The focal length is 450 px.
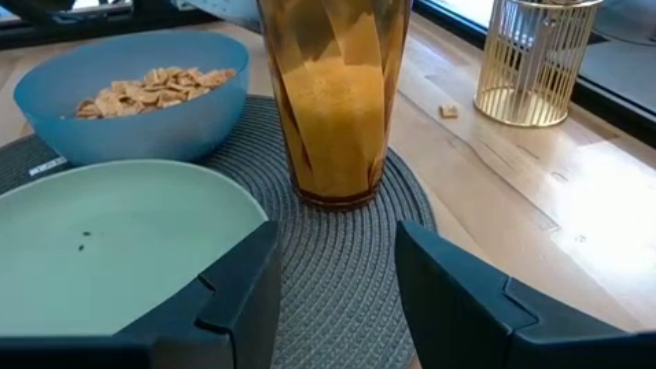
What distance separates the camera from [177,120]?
11.69 inches

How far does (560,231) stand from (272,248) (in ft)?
0.808

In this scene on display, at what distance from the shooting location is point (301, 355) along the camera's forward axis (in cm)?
21.4

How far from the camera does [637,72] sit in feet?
7.827

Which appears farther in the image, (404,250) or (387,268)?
(387,268)

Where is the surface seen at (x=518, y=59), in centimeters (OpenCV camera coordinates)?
(15.5, -10.2, 36.8)

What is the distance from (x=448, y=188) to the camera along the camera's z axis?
317mm

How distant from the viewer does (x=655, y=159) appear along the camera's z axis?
33.9 centimetres

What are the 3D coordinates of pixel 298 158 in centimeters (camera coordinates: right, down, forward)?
(-1.9, -1.7, 28.3)

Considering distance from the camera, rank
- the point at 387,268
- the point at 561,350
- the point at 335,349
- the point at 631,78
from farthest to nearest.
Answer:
the point at 631,78, the point at 387,268, the point at 335,349, the point at 561,350

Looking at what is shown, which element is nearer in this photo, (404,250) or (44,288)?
(404,250)

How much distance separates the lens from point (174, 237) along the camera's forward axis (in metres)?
0.275

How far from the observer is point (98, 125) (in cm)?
27.6

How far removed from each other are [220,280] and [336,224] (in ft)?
0.712

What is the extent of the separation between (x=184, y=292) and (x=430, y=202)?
0.831 ft

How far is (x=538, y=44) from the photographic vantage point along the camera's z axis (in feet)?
1.158

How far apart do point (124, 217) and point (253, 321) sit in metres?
0.251

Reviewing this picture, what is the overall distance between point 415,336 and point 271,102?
0.365 meters

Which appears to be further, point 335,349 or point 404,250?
point 335,349

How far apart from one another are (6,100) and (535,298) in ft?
1.804

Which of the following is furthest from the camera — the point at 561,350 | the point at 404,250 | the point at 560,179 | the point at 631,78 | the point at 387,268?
the point at 631,78

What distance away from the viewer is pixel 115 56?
0.412 metres

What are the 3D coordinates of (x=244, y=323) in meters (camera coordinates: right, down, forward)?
(-0.012, 0.020, 0.065)
